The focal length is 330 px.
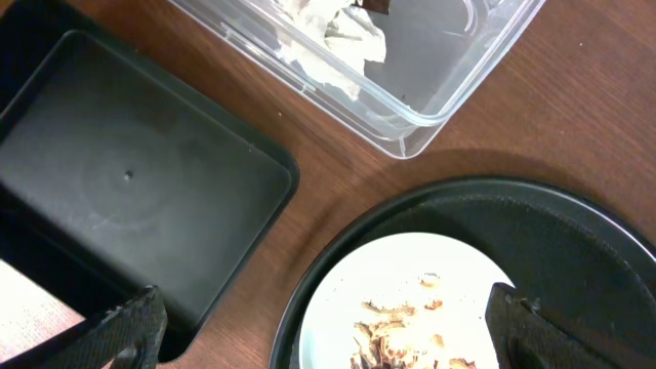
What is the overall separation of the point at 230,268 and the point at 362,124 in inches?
6.67

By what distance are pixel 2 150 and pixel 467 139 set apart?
0.413 meters

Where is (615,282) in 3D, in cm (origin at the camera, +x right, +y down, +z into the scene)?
(24.9, 8.4, 28.6)

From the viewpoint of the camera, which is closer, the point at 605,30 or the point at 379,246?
the point at 379,246

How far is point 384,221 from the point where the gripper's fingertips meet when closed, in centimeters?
19.8

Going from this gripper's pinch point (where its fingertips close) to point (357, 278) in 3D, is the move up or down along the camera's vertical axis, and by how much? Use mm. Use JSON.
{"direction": "down", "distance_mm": 43}

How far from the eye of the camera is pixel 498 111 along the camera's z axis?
0.303m

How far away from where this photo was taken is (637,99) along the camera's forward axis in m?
0.306

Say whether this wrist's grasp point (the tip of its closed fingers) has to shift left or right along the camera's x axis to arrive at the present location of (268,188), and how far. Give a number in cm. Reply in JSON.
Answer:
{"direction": "left", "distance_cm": 5.3}

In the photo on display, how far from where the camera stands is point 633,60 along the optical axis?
0.309 meters

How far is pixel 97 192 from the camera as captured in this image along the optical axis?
28.8cm

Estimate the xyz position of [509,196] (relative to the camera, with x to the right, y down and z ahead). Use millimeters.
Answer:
(157, 9, 288)

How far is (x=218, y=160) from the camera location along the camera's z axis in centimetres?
29.1

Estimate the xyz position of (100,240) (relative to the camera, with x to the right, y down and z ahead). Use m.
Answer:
(-0.197, 0.047, 0.285)

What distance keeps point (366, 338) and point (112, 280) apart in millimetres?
221

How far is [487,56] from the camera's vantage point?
8.05 inches

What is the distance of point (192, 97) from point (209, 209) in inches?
3.89

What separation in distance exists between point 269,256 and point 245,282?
0.030 metres

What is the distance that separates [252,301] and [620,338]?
1.041 feet

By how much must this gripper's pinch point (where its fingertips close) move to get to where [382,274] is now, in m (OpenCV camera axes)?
(0.046, 0.040, 0.184)

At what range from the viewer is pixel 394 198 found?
0.280 m

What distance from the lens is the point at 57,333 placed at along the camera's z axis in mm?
280

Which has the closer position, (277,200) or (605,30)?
(277,200)

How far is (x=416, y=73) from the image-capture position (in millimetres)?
299

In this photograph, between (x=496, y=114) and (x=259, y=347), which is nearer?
(x=259, y=347)
